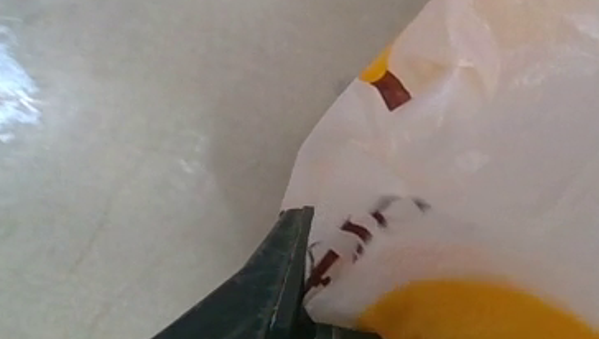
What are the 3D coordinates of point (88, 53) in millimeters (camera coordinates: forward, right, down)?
(212, -62, -35)

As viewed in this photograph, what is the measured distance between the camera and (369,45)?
0.728ft

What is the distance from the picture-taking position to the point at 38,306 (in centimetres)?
24.0

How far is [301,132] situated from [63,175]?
0.07 m

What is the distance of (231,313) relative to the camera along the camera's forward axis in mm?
95

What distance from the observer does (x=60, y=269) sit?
0.24 metres

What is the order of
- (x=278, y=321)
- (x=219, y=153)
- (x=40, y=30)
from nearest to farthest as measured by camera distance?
1. (x=278, y=321)
2. (x=40, y=30)
3. (x=219, y=153)

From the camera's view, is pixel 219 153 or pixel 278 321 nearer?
pixel 278 321

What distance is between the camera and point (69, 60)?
0.21 meters

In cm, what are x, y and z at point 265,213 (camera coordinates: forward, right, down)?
(23.8, -1.1, 1.4)

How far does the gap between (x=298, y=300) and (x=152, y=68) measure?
12.8cm

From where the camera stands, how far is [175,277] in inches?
9.55

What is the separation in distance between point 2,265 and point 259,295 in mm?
159

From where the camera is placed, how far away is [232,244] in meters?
0.24

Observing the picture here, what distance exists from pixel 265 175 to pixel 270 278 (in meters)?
0.13

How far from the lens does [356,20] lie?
0.717ft

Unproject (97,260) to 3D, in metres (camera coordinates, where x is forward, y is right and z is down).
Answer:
(0.237, -0.064, 0.029)

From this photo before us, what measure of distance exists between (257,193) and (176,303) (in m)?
0.05

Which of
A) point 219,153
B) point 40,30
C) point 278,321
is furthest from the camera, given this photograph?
point 219,153

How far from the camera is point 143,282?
242mm

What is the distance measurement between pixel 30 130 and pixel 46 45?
0.088ft
